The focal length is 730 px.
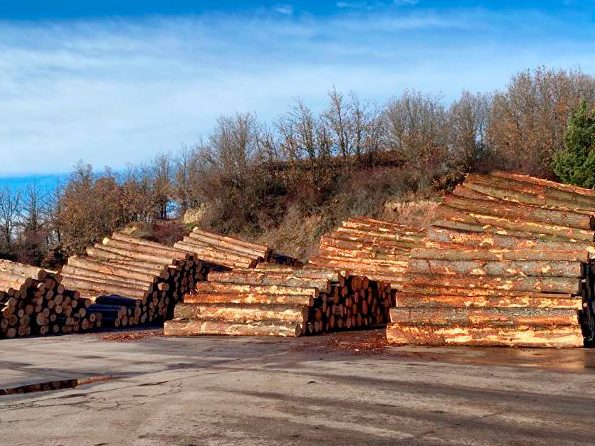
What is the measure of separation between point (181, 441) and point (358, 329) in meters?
10.4

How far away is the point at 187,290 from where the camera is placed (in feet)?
68.2

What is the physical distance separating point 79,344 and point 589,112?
3146cm

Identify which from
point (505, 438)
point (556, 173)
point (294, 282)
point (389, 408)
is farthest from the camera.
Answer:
point (556, 173)

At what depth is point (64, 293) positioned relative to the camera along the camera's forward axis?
1701cm

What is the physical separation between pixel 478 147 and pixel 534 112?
5.69 metres

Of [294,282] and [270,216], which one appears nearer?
[294,282]

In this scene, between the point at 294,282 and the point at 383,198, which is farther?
the point at 383,198

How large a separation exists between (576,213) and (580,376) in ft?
16.7

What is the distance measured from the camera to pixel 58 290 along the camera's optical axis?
16.8 meters

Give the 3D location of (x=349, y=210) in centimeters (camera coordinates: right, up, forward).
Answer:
(268, 67, 3827)

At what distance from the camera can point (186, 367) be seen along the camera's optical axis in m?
10.5

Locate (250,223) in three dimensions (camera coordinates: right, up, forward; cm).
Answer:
(-260, -4, 4011)

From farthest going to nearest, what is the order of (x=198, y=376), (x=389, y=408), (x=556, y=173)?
(x=556, y=173), (x=198, y=376), (x=389, y=408)

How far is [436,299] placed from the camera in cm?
1284

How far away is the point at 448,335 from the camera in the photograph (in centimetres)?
1228

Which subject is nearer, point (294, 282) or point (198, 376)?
point (198, 376)

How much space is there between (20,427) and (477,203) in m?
10.4

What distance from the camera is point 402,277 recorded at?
17601 millimetres

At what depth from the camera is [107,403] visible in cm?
764

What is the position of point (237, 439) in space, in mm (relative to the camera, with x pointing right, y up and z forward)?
(-492, -1768, 5973)

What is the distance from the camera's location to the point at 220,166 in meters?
43.5

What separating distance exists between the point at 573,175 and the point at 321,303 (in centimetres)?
2501
